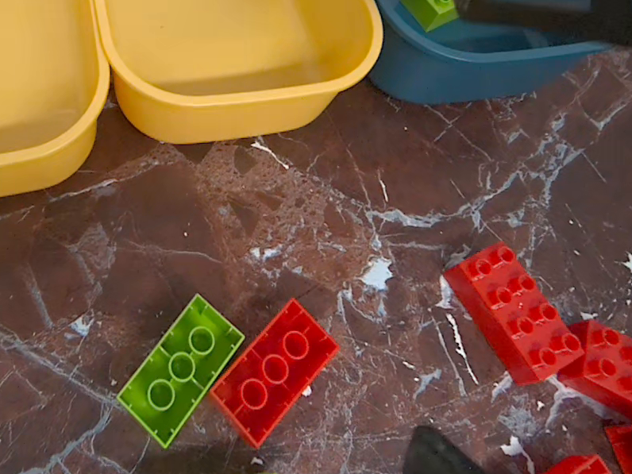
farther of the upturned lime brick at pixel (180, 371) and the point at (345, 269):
the point at (345, 269)
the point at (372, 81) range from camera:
38.4 cm
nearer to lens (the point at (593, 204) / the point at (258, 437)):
the point at (258, 437)
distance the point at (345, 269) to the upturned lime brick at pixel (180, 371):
11.6 cm
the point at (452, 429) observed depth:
33.1 cm
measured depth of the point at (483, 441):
33.5 cm
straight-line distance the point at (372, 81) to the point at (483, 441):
20.5 cm
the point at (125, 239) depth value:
30.2 cm
